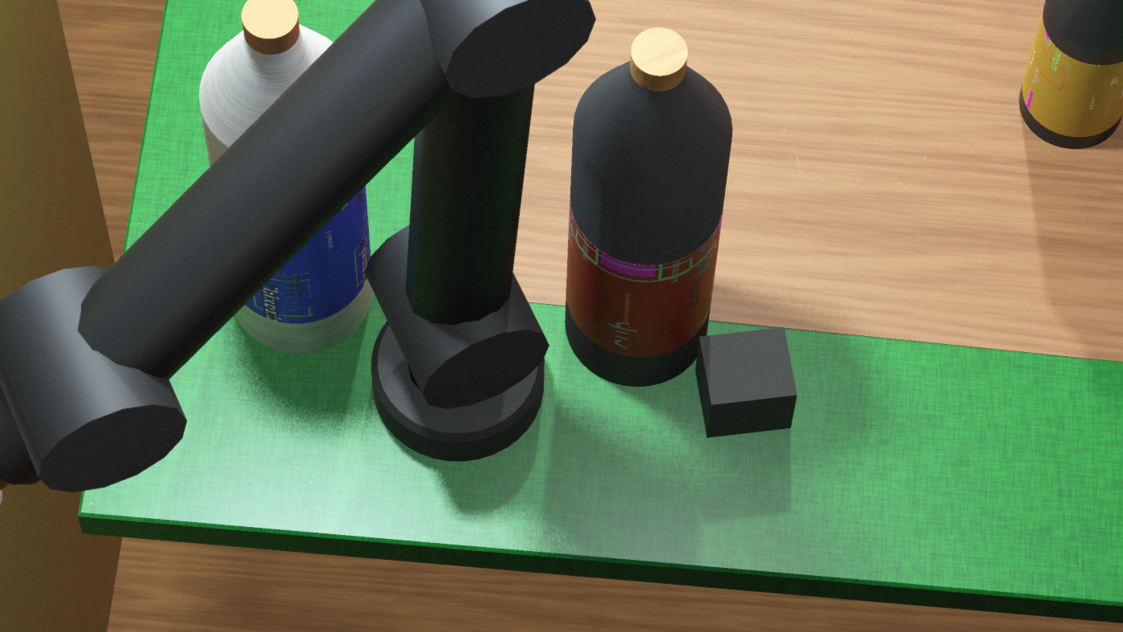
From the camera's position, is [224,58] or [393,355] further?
[393,355]

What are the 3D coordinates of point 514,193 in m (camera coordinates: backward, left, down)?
(-1.696, 0.025, -0.065)

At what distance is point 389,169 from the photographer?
2002 millimetres

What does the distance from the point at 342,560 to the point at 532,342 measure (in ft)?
3.63

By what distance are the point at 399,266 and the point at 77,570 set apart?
0.94 metres

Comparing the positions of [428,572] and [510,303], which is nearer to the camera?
[510,303]

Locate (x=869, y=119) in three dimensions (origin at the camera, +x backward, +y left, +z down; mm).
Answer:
(-2025, -196, -125)

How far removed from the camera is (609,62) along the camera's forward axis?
6.697ft

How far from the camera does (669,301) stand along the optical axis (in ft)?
6.04

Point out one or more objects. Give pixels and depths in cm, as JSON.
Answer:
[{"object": "bottle", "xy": [645, 213], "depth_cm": 174.5}]

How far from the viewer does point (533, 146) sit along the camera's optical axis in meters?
2.01

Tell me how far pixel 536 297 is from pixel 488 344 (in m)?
0.17

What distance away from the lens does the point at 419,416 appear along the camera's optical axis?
188.4 cm

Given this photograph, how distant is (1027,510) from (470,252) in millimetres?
402

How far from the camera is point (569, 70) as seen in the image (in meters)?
2.04

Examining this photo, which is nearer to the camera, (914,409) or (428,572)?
(914,409)

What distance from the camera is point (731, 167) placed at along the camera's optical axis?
6.585ft

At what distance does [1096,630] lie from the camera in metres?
2.87
